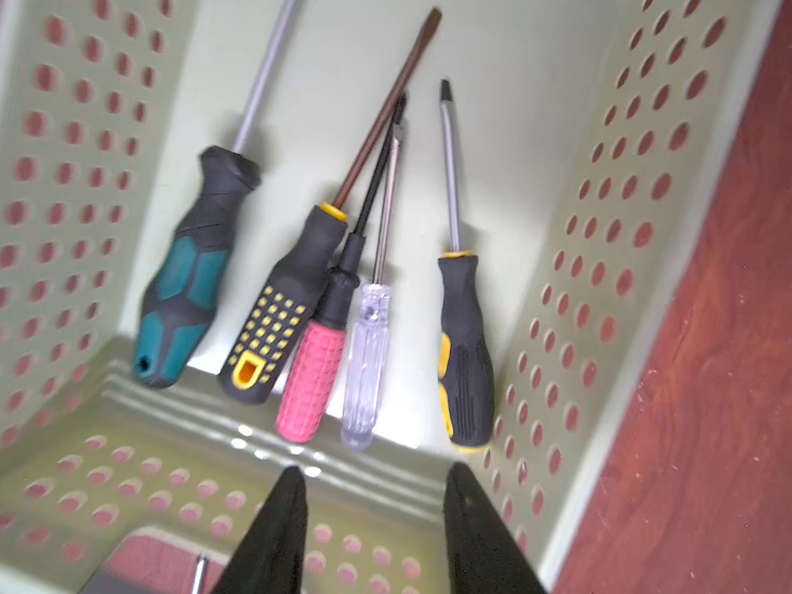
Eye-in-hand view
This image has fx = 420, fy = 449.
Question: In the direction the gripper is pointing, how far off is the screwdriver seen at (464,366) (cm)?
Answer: 8.3 centimetres

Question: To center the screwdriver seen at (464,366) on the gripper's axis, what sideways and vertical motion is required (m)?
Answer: right by 0.034 metres, down by 0.036 metres

